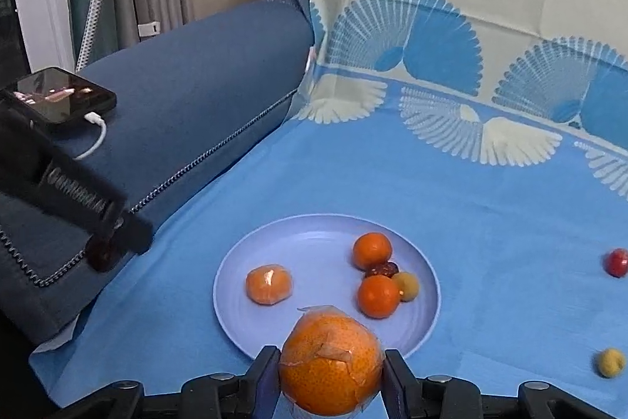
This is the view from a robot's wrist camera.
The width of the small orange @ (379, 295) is 36 mm.
